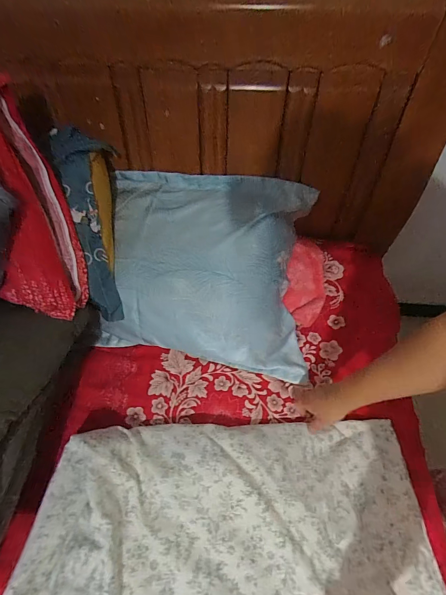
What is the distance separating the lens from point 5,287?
1.864 ft

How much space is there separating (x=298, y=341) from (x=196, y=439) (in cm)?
32.9

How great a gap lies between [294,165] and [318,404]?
65.5cm

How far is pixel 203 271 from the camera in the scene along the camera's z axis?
675 millimetres

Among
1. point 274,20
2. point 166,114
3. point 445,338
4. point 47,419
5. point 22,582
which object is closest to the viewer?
point 445,338

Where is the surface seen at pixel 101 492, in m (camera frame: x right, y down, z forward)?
(-0.202, 0.325, 0.509)

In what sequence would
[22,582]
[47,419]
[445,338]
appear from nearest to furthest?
[445,338]
[22,582]
[47,419]

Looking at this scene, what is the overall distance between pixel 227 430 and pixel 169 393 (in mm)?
161

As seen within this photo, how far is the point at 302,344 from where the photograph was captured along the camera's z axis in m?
0.743

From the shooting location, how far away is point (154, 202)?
2.397 feet

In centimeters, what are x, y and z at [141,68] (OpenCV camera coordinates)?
(-17.1, -48.1, 64.1)

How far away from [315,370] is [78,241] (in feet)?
1.949

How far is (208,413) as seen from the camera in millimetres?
658

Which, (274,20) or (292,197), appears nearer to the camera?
(274,20)

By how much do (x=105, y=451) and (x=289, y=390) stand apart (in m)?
0.390

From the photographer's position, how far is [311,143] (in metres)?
0.807

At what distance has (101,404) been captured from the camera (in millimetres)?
667

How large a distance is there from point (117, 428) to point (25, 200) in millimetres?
471

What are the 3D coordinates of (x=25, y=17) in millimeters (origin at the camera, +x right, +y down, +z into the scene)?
(-368, -520, 568)

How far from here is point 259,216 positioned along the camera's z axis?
0.707m

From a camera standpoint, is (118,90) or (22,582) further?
(118,90)

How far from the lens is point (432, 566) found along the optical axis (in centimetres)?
49.8

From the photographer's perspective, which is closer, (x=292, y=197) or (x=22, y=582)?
(x=22, y=582)
